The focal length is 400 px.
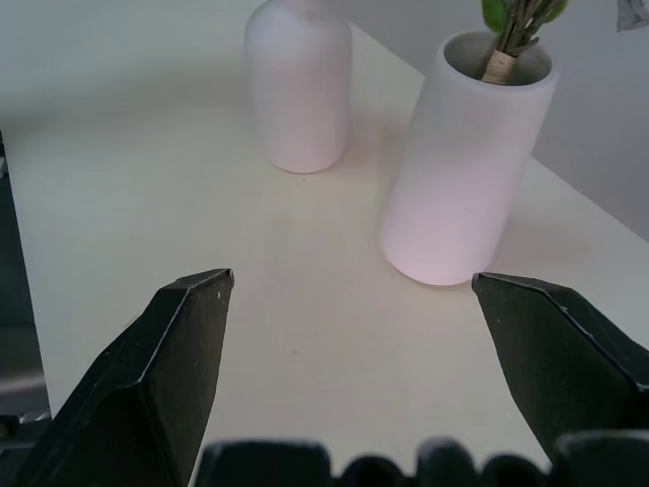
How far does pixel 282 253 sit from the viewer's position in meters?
0.291

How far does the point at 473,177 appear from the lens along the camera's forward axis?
201 millimetres

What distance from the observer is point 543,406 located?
75mm

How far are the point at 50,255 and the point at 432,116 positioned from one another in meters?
0.274

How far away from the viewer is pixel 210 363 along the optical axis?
8.4 centimetres

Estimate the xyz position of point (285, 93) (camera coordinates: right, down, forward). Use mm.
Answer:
(-23, -103, 275)

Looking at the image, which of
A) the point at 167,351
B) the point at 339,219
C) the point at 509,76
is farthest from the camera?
the point at 339,219

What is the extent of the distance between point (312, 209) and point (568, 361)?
0.849ft

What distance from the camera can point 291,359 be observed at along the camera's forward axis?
0.243 metres

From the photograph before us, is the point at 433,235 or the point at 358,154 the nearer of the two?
the point at 433,235

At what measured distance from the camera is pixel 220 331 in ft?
0.306

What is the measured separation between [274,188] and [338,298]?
0.375ft

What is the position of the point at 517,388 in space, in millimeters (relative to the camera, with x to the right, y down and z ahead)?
(41, 30, 82)

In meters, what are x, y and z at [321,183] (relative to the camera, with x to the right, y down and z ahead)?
(0.002, -0.050, 0.335)

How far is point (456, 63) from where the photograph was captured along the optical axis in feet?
0.667

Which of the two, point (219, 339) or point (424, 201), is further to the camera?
point (424, 201)

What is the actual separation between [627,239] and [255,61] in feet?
1.008

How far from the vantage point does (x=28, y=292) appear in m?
0.271

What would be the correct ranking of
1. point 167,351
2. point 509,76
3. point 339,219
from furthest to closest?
1. point 339,219
2. point 509,76
3. point 167,351

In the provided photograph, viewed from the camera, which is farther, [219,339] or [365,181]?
[365,181]

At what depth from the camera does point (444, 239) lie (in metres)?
0.236

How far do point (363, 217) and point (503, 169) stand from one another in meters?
0.127

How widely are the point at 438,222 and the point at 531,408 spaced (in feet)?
0.521
